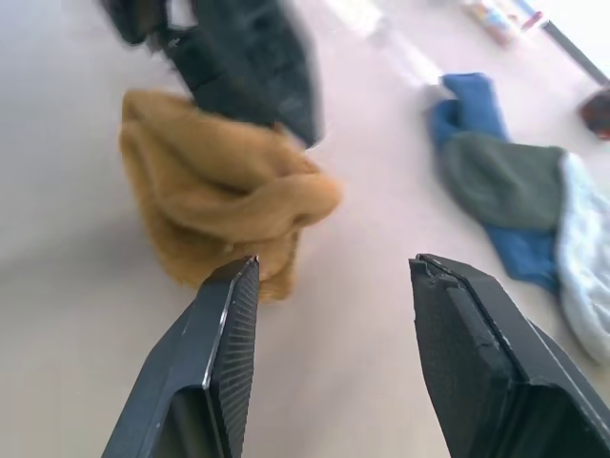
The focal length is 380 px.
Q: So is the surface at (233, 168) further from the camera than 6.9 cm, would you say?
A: Yes
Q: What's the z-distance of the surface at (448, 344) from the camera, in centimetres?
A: 7.2
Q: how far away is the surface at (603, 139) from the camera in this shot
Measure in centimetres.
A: 45.9
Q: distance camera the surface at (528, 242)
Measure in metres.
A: 0.255
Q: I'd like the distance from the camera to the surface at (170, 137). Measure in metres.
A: 0.124
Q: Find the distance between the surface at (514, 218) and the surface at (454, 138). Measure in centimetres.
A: 6.9
